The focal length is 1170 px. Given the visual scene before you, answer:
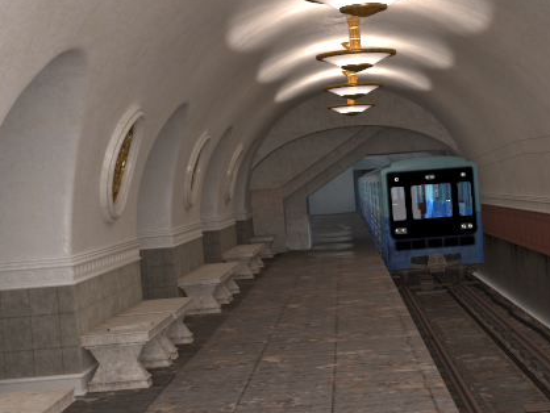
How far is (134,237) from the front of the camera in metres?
13.7

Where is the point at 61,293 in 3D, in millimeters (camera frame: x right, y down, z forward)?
(-1866, 766, 10511)

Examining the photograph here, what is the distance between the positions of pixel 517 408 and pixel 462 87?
27.6 ft

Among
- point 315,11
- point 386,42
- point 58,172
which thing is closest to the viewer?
point 58,172

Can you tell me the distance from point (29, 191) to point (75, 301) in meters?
1.05

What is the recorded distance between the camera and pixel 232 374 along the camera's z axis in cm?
1091

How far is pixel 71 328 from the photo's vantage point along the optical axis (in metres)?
10.5

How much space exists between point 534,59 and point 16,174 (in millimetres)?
6765

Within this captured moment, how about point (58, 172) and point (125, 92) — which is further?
point (125, 92)

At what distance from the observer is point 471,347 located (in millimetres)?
18781

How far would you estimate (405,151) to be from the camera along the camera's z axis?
3167 cm

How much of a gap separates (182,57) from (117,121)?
59.5 inches

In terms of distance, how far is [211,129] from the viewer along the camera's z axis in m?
18.6

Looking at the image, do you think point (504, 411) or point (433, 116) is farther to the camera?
point (433, 116)

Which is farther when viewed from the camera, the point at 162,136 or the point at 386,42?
the point at 386,42

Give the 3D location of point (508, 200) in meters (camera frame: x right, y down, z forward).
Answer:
(4.48, -0.11, 22.10)

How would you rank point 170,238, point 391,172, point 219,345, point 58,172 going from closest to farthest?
point 58,172
point 219,345
point 170,238
point 391,172

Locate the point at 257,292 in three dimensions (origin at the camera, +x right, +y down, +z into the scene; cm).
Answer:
(-28, 141, 1929)

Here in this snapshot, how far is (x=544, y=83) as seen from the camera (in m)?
14.7

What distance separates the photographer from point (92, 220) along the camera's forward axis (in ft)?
37.4

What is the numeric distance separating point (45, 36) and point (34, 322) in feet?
11.0

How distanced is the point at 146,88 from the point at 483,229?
52.2 feet

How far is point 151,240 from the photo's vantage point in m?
16.5
